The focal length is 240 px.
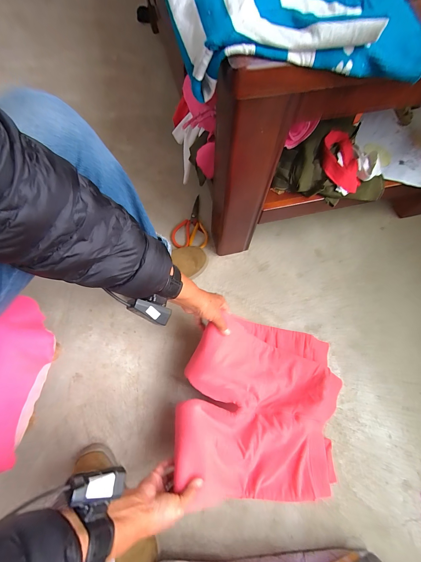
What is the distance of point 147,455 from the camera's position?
53.8 cm

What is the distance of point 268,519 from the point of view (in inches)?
20.03

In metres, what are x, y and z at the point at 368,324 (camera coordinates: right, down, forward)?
(0.433, 0.120, 0.662)

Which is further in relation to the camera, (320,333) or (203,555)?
(320,333)

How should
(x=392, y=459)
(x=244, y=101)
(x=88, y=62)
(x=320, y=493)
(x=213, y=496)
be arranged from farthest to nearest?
(x=88, y=62) → (x=392, y=459) → (x=320, y=493) → (x=213, y=496) → (x=244, y=101)

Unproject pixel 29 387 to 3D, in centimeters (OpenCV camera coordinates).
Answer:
(-33.1, 19.4, 44.3)

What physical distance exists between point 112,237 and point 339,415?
64.1 cm

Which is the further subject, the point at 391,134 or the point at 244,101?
the point at 391,134

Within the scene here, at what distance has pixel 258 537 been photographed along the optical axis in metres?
0.50

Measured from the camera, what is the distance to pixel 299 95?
318mm

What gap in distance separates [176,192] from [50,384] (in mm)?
642

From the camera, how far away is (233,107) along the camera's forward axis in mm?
319

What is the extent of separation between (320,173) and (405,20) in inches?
10.43

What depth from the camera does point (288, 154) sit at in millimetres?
569

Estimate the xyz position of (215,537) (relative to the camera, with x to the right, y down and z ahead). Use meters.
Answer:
(0.010, 0.526, 0.498)

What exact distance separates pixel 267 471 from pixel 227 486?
92 millimetres

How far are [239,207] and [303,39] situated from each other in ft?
0.95

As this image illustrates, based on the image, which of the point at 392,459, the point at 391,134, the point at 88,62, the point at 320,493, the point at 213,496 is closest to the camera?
the point at 213,496

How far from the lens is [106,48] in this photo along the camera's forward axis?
1078mm

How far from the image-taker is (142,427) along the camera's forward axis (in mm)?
557

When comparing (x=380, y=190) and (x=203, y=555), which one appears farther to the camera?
(x=380, y=190)

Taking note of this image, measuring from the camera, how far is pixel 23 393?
0.43 meters

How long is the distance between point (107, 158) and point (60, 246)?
16.2 centimetres
